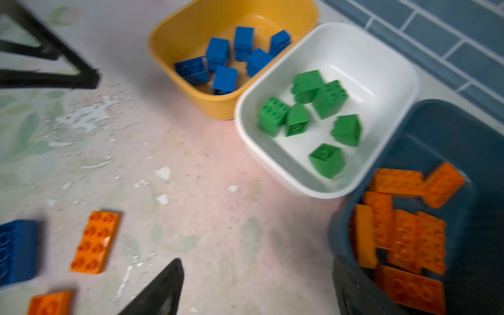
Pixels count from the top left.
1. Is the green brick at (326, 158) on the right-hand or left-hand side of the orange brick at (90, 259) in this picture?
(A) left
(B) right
B
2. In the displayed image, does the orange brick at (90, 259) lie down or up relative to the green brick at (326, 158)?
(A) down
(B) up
A
